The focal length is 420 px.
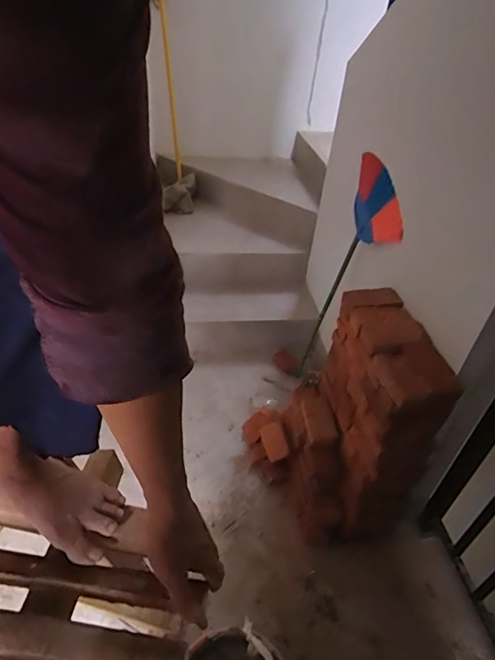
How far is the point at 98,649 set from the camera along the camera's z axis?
41.3 cm

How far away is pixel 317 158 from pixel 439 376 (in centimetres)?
152.2

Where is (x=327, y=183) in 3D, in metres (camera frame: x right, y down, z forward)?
(0.313, -0.569, 1.636)

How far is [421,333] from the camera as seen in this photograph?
115.3 cm

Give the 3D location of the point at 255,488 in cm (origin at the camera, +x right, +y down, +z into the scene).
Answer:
(2.7, 55.2, 149.7)

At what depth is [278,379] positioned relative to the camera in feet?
6.513

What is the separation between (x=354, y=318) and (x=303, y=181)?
1363 mm

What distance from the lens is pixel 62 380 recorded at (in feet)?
0.951

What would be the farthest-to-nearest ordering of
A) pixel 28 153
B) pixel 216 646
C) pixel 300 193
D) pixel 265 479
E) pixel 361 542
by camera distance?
pixel 300 193
pixel 265 479
pixel 361 542
pixel 216 646
pixel 28 153

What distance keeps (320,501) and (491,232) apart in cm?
93.6

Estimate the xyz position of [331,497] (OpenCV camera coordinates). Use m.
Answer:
(0.270, 0.535, 1.374)

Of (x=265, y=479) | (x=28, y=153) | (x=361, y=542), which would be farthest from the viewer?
(x=265, y=479)

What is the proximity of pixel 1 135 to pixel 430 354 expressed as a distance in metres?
1.087

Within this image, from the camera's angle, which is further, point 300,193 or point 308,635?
point 300,193

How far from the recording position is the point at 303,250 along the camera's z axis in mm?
2049

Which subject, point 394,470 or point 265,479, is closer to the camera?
point 394,470

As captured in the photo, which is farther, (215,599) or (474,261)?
(215,599)

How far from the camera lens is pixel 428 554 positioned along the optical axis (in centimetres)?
125.2

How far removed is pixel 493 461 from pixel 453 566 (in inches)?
12.52

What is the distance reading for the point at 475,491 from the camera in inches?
46.78

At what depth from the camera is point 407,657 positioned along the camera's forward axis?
113.8cm

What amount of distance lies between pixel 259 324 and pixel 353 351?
88.1 centimetres

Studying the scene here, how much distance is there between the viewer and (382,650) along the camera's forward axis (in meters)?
1.162
